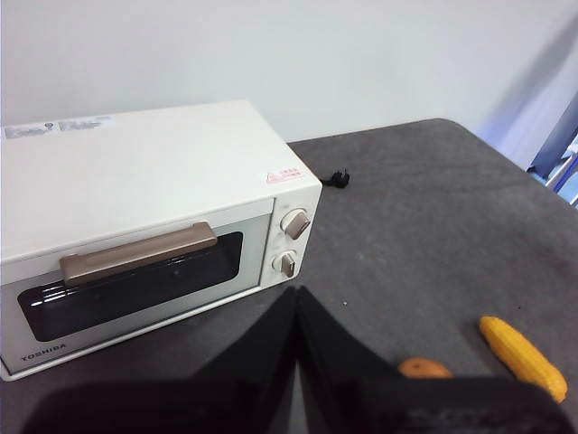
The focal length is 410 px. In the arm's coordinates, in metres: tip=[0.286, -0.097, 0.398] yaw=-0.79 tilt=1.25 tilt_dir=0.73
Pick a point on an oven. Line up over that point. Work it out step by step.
Oven: pixel (136, 200)
Spot straight below the gripper: below the picture
Error right in the picture ≈ -0.134 m
Error up in the picture ≈ 0.248 m
Picture right, in the arm's axes = (cos(yaw), sin(yaw)) = (cos(-0.79), sin(-0.79)) = (0.704, -0.710)
Picture up, in the arm's axes = (-sin(yaw), cos(yaw)) = (0.710, 0.704)
Move = error right · picture right + error up · picture up = -0.134 · (0.704, -0.710) + 0.248 · (0.710, 0.704) = (0.082, 0.270) m
Goal = tip + move = (0.286, -0.097) + (0.082, 0.270) = (0.368, 0.173) m
Length of the move = √(0.082² + 0.270²) = 0.282 m
Lined up already (within 0.02 m)? 0.282 ≥ 0.02, so no
